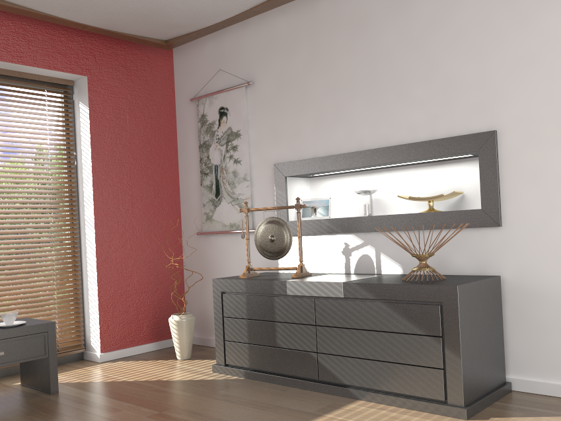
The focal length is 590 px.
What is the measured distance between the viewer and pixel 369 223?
143 inches

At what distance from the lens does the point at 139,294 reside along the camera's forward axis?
4.56 metres

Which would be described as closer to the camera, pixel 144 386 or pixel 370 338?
pixel 370 338

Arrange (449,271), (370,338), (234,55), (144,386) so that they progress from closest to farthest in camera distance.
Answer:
(370,338) < (449,271) < (144,386) < (234,55)

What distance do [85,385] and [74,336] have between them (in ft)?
2.69

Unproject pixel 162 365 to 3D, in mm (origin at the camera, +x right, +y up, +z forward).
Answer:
(-822, -1079, 4052)

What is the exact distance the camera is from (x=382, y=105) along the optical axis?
3.58 m

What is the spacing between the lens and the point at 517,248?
3.03 meters

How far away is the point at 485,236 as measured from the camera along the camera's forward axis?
3149 mm

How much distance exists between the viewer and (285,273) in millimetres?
3975

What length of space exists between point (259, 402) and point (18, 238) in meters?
2.14

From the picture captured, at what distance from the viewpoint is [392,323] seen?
9.50 feet

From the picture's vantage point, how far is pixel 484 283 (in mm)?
2873

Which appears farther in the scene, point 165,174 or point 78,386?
point 165,174

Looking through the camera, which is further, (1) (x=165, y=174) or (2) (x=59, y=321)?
(1) (x=165, y=174)

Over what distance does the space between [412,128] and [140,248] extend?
2333 mm

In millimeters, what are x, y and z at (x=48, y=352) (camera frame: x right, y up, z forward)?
(-1367, -837, 3444)

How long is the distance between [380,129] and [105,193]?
6.94ft

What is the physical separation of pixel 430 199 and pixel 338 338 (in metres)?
0.98

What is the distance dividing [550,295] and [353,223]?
124cm

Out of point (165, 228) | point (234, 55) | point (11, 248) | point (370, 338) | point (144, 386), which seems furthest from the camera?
point (165, 228)

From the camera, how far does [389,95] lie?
355 cm

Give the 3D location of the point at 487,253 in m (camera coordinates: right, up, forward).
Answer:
(1.11, -0.23, 3.14)
